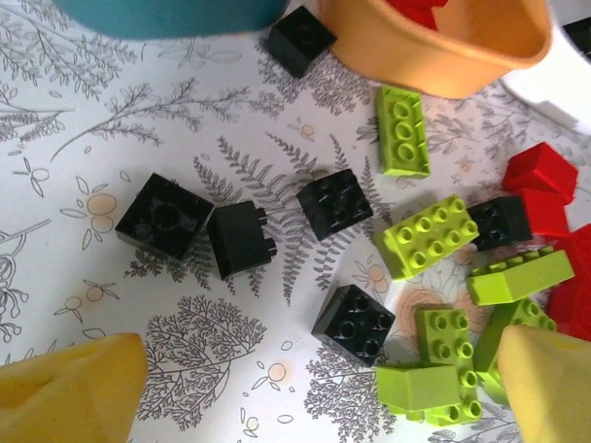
For the lego at (165, 217) and the orange tub at (493, 24), the object farther from the fingertips of the gripper is the orange tub.
Toward the orange tub at (493, 24), the square black brick at (333, 202) must move in the image in this vertical direction: up.
The orange tub at (493, 24), compared to the square black brick at (333, 202), appears on the right side in the image.
